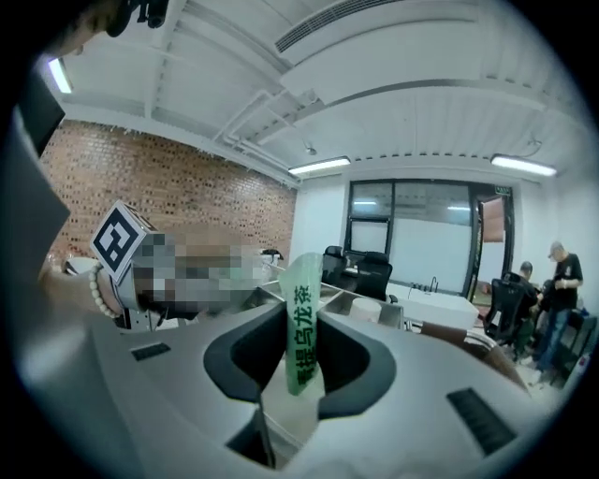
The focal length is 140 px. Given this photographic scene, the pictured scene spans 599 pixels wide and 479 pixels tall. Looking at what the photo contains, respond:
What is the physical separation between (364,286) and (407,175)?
6.899 feet

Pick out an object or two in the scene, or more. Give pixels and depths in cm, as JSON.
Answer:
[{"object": "slim pale-green printed packet", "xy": [302, 327], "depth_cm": 8.8}]

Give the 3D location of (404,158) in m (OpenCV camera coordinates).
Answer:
(1.787, -1.342, 1.923)

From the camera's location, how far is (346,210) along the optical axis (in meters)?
2.87

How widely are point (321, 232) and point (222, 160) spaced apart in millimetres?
2433

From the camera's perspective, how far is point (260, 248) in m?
2.92

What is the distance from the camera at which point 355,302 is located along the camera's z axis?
0.36 metres

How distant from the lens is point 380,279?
175.3cm

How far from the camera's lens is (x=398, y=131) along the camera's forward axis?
1.44 meters

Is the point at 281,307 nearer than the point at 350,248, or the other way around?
the point at 281,307

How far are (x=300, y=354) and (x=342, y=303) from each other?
1.467 feet

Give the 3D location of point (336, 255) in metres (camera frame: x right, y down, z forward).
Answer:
(0.541, 0.302, 2.109)

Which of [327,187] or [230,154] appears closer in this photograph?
[230,154]

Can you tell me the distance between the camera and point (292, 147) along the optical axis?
2.32 m

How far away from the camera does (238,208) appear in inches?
98.22

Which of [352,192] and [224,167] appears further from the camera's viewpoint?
[352,192]

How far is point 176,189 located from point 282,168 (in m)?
2.13

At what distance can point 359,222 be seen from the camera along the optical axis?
2.85m
